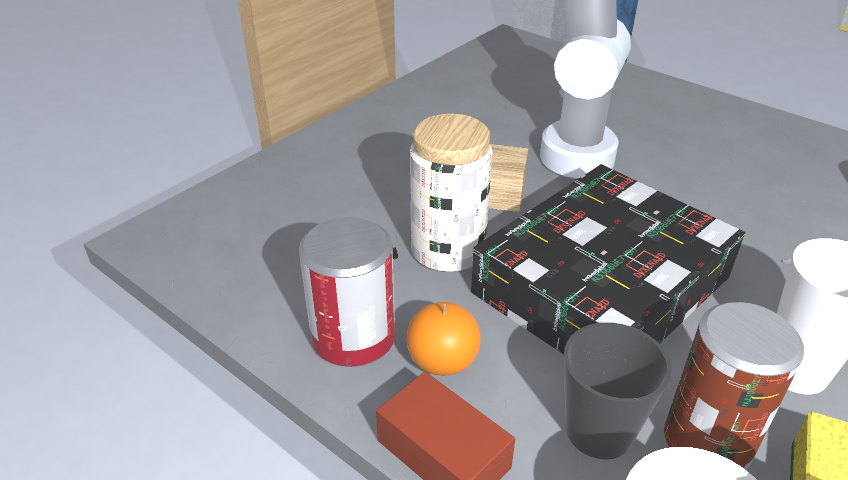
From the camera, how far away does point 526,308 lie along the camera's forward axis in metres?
0.63

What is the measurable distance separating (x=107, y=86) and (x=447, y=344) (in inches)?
103.63

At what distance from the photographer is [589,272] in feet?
2.04

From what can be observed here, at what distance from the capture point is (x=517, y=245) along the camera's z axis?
650 millimetres

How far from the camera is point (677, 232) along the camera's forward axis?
2.183ft

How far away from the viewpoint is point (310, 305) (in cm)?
58.4

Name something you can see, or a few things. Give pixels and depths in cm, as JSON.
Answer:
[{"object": "cup", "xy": [818, 310], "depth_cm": 53.2}, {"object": "box", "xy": [604, 260], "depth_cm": 63.4}]

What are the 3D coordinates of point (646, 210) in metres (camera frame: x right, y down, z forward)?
(0.214, -0.028, 0.692)

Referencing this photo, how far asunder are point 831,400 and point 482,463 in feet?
1.01

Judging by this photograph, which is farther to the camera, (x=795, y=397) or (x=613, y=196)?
(x=613, y=196)

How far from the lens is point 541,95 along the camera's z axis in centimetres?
99.6

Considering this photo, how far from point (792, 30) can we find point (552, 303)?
3.20 meters

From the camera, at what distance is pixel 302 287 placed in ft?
2.27

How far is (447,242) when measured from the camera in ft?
2.23

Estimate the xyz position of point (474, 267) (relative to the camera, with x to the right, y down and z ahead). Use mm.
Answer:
(46, 25, 663)

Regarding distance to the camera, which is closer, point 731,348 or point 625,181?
point 731,348

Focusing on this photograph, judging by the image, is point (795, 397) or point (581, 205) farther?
point (581, 205)

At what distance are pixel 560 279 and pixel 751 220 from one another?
29.1cm
